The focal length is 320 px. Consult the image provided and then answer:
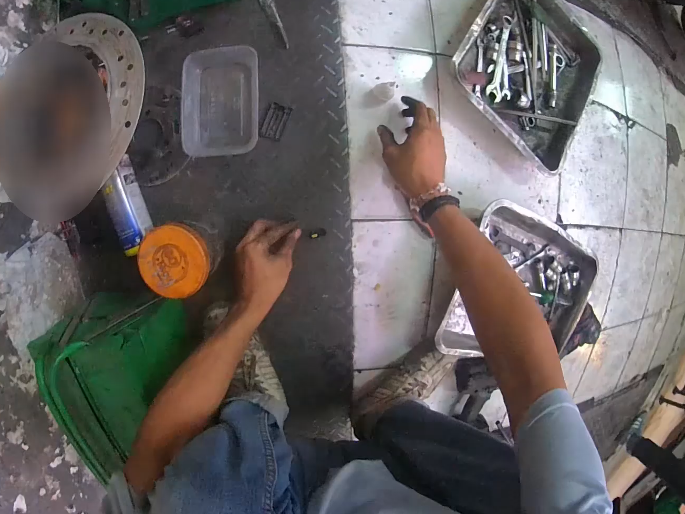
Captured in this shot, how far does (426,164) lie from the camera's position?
0.411 meters

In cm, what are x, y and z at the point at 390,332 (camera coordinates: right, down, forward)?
(9.4, 14.2, 60.2)

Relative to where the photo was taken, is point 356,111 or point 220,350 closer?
point 220,350

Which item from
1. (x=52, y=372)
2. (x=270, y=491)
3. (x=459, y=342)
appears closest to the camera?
(x=270, y=491)

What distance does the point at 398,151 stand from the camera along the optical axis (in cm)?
42.4

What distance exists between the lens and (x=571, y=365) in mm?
713

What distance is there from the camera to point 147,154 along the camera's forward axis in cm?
46.0

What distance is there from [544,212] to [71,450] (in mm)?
1049

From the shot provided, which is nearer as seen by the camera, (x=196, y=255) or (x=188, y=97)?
(x=196, y=255)

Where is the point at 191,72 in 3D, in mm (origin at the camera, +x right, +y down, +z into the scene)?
(-242, -310, 431)

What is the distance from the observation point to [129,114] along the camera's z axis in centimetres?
21.9

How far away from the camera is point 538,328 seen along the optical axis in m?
0.270

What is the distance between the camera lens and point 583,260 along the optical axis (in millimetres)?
563

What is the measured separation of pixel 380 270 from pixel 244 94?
0.379 metres

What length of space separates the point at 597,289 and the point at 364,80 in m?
0.745

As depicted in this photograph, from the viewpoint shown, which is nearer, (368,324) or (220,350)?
(220,350)

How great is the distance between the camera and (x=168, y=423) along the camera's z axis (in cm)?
30.1

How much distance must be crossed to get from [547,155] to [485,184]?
0.533ft

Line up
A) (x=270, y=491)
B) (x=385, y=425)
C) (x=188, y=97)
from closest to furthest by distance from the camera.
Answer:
(x=270, y=491) → (x=188, y=97) → (x=385, y=425)

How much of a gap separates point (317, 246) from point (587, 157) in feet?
2.112

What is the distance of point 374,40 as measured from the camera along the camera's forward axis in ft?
1.491

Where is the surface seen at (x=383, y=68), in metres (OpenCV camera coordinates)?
(0.076, -0.313, 0.470)

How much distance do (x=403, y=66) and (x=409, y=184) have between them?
0.743 ft
